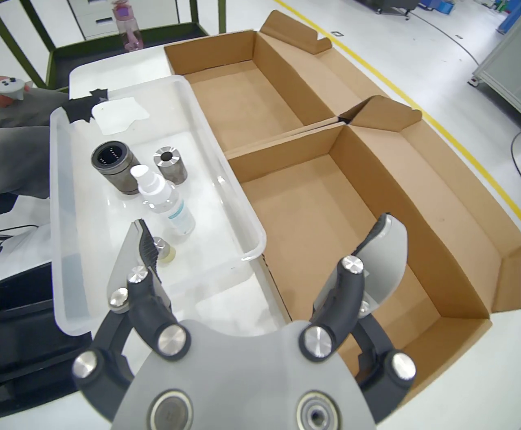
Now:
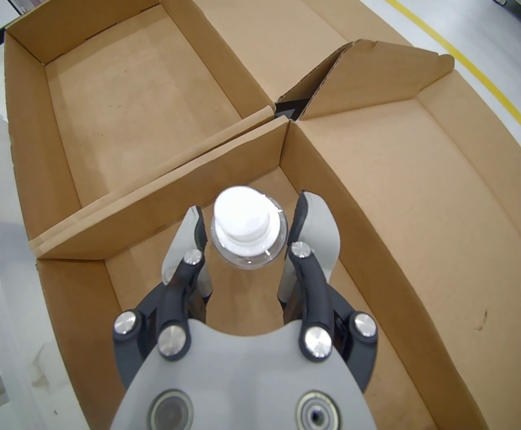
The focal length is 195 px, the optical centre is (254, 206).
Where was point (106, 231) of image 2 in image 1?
[251, 161]
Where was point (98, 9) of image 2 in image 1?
[218, 53]
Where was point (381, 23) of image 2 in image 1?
[381, 92]
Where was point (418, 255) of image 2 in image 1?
[405, 184]
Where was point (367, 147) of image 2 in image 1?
[378, 143]
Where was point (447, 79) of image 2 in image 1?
[417, 124]
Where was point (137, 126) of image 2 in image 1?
[244, 122]
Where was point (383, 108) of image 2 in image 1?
[383, 131]
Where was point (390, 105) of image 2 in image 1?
[386, 131]
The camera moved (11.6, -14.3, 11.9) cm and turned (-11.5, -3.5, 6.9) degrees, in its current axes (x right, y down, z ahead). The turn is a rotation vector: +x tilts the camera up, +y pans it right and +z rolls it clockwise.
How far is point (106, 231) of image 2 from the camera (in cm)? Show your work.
Match in image 1: (251, 161)
Lens distortion: small
Corrected for the turn = (251, 161) rotated by (11.5, 3.5, -6.9) degrees = (255, 117)
Shift in x = 255 - 106 = 149 px
Pixels from centre = 255 - 254 = 1 px
Depth = (focal length * move right - pixels from centre * move ahead) / shift = (195 * 11.6 - 1 * 11.9) / 149 = (2262 - 11.9) / 149 = 2250.1 / 149 = 15.1 cm
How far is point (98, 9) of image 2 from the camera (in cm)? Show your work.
Match in image 1: (218, 53)
Lens distortion: too large to triangulate
Estimated depth ≈ 24.2 cm
